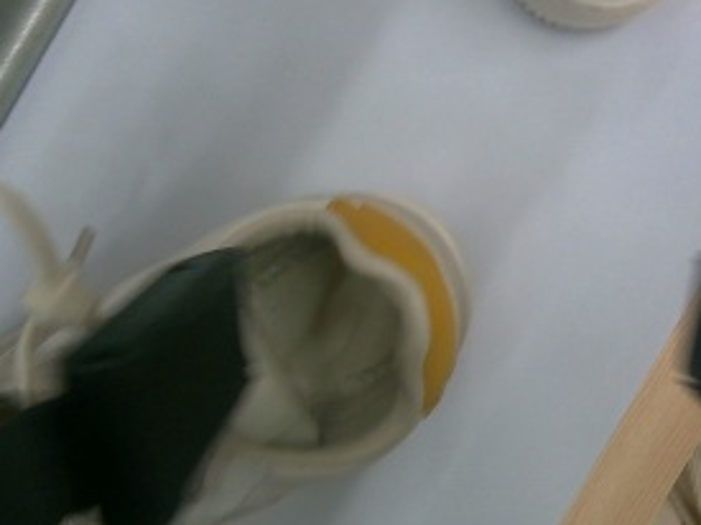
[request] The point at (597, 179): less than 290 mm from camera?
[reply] yes
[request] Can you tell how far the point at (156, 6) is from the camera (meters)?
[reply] Maybe 0.179 m.
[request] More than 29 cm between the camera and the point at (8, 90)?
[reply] no
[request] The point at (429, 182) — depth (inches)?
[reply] Close to 6.9 in.
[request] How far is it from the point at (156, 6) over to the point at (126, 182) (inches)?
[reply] About 2.2 in.
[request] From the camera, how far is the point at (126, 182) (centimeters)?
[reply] 18.0 cm, roughly.
